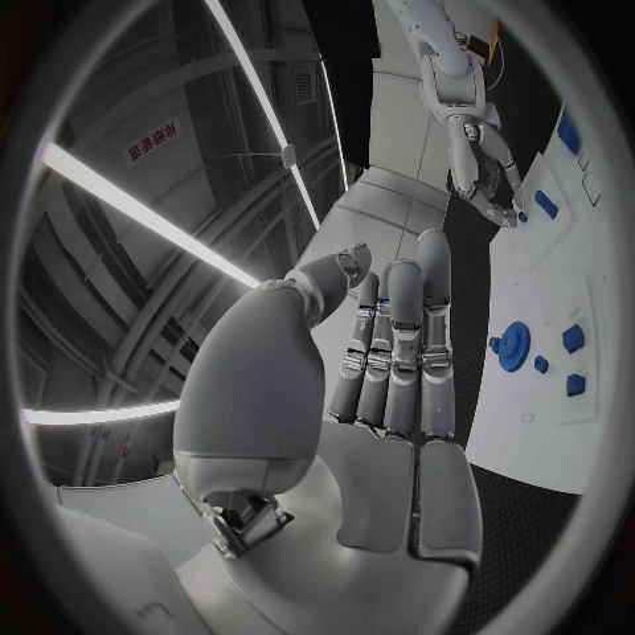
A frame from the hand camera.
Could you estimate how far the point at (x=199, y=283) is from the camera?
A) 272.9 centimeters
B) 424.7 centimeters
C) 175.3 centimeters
C)
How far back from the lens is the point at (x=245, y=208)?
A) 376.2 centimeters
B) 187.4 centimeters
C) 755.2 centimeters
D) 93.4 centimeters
B)
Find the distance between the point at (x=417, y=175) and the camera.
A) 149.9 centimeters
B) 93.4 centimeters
A)
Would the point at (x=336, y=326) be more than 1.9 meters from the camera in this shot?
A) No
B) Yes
A)
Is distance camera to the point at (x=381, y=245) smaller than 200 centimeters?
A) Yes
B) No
A)
